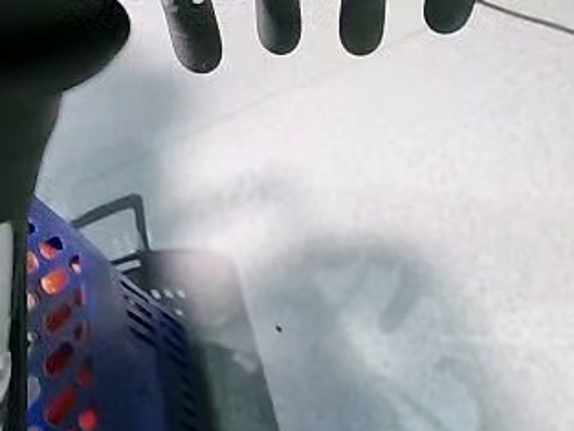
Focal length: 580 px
| shallower of pixel (312, 132) and pixel (521, 232) | pixel (521, 232) |
| depth at pixel (464, 175) (centimeters) | 61.5 |
| pixel (472, 413) z-depth (centimeters) | 52.3 |
| camera range to pixel (187, 110) (centimeters) | 78.7 |
| pixel (558, 422) or pixel (257, 94) nearer camera | pixel (558, 422) |
| pixel (464, 175)–pixel (257, 94) distance (centimeters) | 29.4 |
